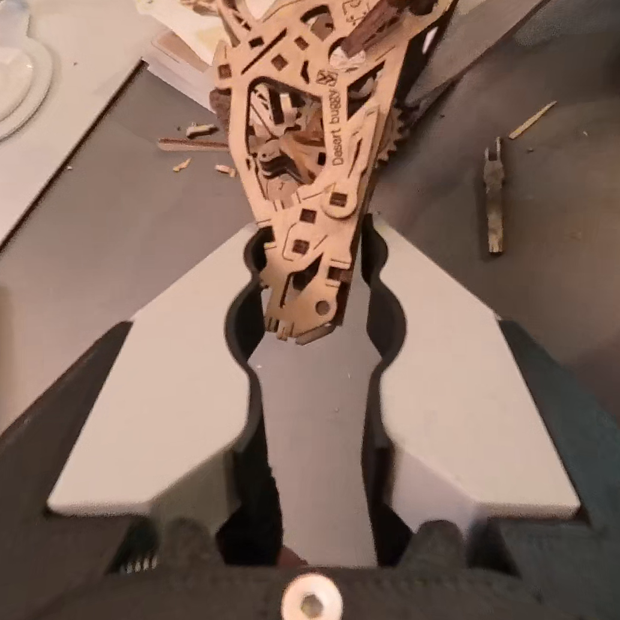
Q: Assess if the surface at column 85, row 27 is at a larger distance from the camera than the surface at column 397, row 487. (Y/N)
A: Y.
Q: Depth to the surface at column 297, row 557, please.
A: Approximately 7.4 inches.
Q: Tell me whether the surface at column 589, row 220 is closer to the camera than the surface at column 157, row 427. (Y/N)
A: N.
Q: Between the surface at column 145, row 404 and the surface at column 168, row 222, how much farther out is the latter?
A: Approximately 6.7 inches.
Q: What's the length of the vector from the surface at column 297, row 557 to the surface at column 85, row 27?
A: Approximately 13.1 inches.
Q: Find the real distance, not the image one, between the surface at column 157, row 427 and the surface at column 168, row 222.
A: Approximately 7.5 inches.
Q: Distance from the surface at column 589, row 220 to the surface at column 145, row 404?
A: Approximately 7.4 inches.
